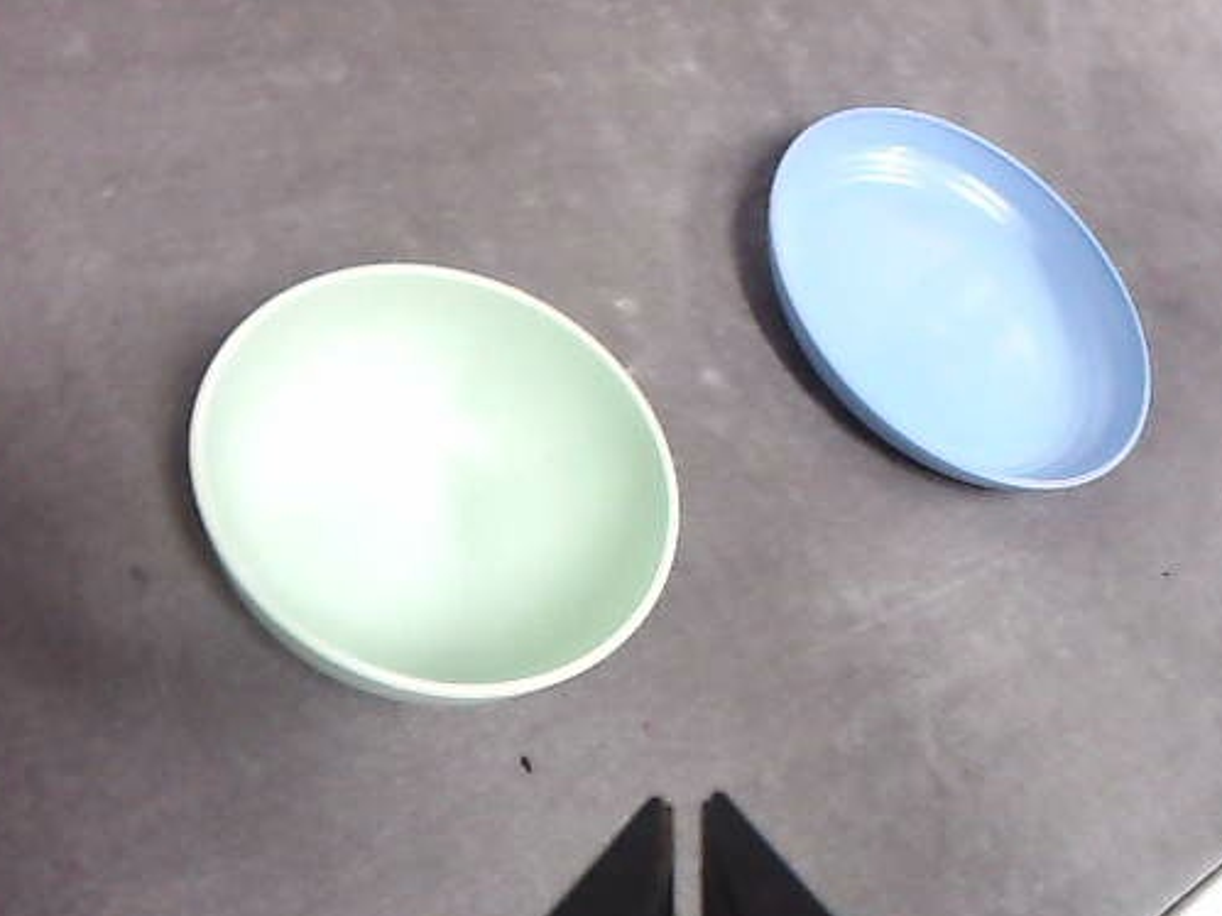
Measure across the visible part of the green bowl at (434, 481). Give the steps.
Actual span ≈ 14.1 cm
Opposite edges: (194, 482), (674, 482)
Span in the image = 674 − 194 = 480 px
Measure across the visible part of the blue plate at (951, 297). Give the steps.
Actual span ≈ 20.1 cm
Opposite edges: (794, 141), (1116, 463)
Span in the image = √((1116 − 794)² + (463 − 141)²) = 455 px
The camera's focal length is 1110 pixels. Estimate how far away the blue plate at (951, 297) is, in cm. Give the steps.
Distance = focal length × actual span ÷ span in the image = 1110 × 20.1 ÷ 455 = 49.0 cm
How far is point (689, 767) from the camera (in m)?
0.368
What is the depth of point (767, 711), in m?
0.390
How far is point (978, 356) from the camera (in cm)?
51.5
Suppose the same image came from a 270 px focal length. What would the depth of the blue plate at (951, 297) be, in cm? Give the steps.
Distance = focal length × actual span ÷ span in the image = 270 × 20.1 ÷ 455 = 11.9 cm
